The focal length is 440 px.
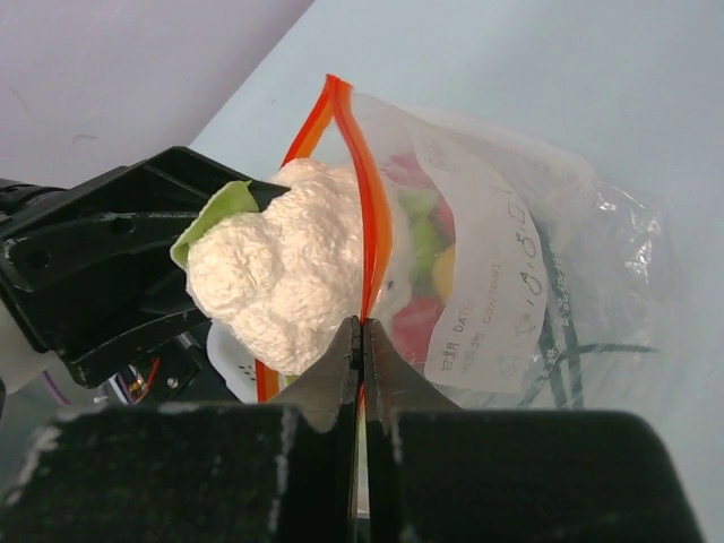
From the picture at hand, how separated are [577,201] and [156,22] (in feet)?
2.32

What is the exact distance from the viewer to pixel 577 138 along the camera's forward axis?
0.51 meters

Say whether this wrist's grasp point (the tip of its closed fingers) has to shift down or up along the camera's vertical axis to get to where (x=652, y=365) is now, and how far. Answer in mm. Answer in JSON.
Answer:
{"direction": "down", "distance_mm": 71}

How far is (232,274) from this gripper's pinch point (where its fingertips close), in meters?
0.06

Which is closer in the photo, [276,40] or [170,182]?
[170,182]

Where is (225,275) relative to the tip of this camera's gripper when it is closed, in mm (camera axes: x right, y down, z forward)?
(-55, -14, 32)

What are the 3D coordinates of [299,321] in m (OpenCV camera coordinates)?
(-0.026, 0.022, 0.180)

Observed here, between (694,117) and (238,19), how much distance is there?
0.74 metres

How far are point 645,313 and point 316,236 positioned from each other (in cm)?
36.1

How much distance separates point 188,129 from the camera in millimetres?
855

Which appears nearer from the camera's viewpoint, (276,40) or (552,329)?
(552,329)

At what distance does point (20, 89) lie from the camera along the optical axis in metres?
0.66

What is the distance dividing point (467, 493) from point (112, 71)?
874mm

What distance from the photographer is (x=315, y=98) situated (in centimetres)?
72.5

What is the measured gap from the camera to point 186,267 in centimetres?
20.6

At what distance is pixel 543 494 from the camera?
3.1 cm

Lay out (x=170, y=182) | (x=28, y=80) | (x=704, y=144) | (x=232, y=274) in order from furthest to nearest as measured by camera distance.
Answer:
(x=28, y=80), (x=704, y=144), (x=170, y=182), (x=232, y=274)

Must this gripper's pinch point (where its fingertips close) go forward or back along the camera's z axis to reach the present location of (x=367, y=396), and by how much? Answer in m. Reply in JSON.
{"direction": "back", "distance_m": 0.064}

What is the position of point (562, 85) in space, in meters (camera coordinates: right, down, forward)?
(0.248, -0.226, 0.546)

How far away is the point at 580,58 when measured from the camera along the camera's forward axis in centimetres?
55.1

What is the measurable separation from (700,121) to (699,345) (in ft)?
0.80

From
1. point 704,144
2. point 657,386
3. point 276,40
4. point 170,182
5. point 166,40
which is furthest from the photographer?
point 276,40

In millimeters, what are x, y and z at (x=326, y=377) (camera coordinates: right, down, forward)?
(-8, 23, 93)

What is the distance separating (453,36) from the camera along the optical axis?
658mm

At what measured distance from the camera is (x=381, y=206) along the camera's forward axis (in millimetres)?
157

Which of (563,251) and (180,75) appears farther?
(180,75)

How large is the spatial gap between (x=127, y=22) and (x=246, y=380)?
0.62 m
